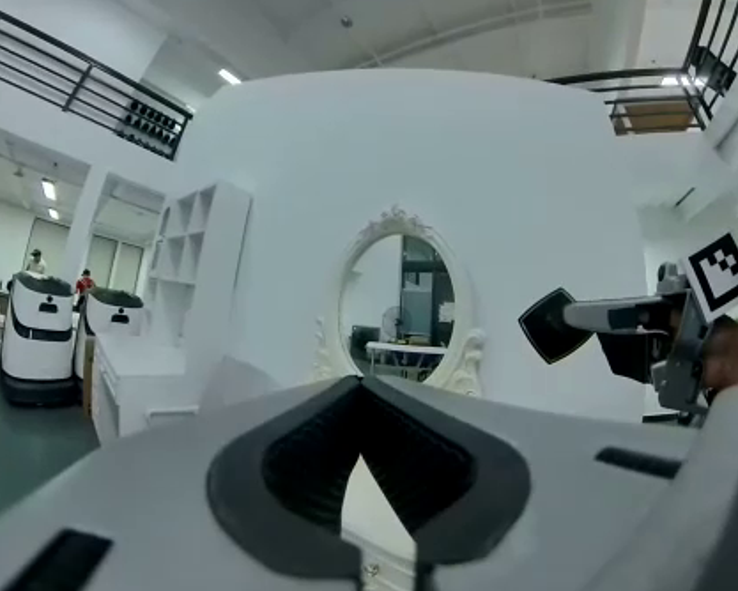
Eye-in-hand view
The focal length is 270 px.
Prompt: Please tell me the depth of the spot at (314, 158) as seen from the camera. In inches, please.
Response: 52 inches.

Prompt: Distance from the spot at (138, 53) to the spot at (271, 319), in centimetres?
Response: 437 centimetres.

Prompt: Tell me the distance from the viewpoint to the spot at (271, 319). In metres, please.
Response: 1.30 metres.

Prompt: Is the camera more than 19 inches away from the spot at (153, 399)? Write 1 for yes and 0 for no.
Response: 1

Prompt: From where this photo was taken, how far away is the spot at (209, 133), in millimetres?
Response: 2166 millimetres.

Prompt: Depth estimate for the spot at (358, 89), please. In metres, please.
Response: 1.22 metres.

